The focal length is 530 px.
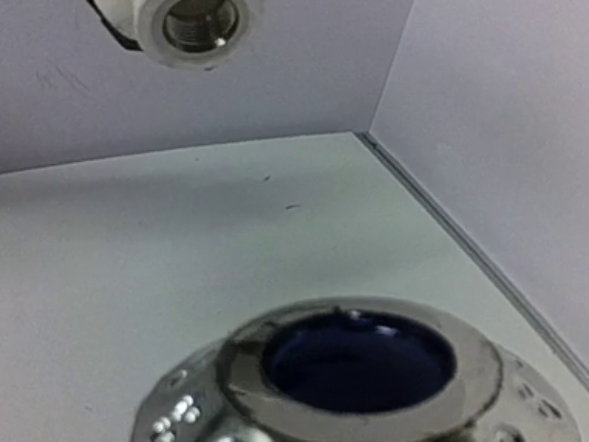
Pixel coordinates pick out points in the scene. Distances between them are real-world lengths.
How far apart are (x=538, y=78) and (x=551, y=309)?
29.7cm

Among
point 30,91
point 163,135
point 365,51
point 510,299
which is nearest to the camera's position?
point 30,91

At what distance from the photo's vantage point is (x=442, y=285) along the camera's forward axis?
0.62 meters

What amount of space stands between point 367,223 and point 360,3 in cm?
32.0

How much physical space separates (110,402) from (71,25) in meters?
0.42

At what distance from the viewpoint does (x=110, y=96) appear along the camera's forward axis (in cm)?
64.5

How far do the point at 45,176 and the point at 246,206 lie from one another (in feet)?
0.85

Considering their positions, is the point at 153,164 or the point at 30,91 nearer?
the point at 30,91

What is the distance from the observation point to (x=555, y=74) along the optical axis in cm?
57.6

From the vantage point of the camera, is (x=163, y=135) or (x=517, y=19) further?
(x=163, y=135)

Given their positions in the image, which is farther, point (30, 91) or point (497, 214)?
point (497, 214)

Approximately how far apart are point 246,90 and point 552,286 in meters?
0.49

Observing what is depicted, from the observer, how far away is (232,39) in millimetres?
152

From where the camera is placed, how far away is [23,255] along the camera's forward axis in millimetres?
521

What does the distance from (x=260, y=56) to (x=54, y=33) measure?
278mm

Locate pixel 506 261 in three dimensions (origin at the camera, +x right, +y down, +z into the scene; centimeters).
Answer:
(28.8, 5.5, 68.5)

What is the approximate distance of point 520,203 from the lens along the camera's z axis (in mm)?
654

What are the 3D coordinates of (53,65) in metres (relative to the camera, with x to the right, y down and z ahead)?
(-0.291, -0.187, 0.580)

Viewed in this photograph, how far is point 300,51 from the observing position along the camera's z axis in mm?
735

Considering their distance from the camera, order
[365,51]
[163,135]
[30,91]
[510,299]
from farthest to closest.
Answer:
[365,51]
[163,135]
[510,299]
[30,91]

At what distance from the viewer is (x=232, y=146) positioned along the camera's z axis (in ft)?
2.48

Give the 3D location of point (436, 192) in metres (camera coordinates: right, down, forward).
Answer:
(0.215, -0.044, 0.788)

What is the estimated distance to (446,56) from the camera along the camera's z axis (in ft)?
2.41
